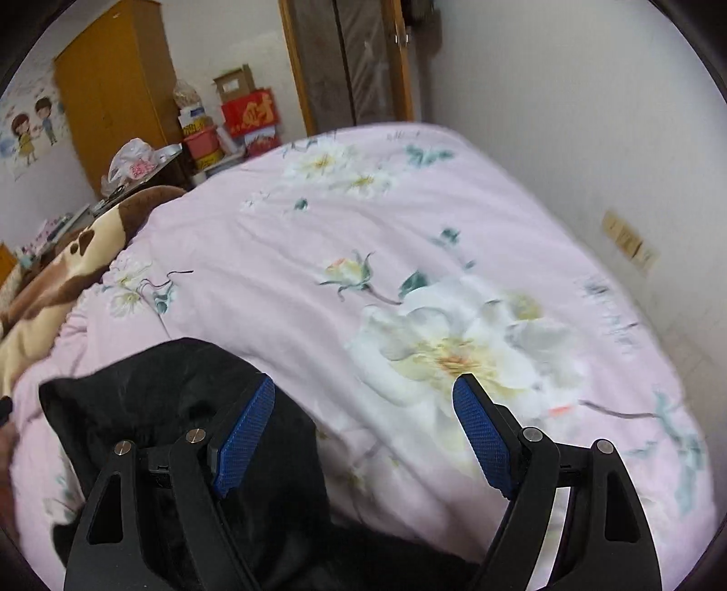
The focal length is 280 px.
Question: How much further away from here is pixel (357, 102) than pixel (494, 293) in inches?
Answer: 72.7 in

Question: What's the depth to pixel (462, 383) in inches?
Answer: 3.9 in

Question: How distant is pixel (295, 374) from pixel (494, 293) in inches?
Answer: 8.0 in

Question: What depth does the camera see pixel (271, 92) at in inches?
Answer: 62.6 in

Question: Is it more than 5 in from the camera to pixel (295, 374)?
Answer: yes

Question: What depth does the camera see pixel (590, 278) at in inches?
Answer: 8.9 in

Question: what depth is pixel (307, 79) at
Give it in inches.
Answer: 69.9 in

